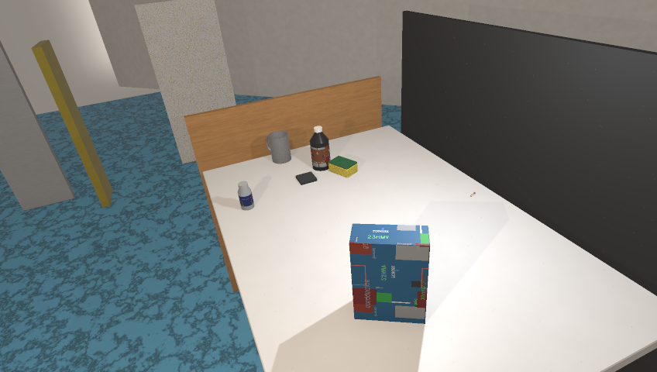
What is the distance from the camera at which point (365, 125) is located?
1.812 meters

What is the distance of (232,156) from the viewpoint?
1.627 m

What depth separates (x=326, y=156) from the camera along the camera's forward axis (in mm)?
1424

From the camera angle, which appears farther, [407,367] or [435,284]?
[435,284]

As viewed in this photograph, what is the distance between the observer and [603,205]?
98.2cm

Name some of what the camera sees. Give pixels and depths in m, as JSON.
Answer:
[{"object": "sponge", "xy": [342, 167], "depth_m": 1.375}, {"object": "tile", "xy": [306, 178], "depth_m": 1.386}, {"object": "box", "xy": [390, 272], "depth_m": 0.775}, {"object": "mug", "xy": [279, 146], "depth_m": 1.484}]

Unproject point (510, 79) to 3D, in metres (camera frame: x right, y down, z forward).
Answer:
(0.526, -0.307, 1.146)

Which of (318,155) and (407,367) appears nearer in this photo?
(407,367)

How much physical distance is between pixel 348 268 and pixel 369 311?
17.2 centimetres

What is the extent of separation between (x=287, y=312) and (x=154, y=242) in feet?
5.694

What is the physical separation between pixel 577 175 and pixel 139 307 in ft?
6.224

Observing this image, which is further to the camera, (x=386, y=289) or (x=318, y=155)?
(x=318, y=155)

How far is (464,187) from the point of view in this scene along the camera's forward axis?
1275 mm

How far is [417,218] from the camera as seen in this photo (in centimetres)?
115.4

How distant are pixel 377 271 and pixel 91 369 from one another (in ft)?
4.928

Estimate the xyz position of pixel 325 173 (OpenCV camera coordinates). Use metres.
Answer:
(-0.013, -0.046, 1.429)

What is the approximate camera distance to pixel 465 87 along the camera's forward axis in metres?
1.335

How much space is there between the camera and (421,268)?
757 mm
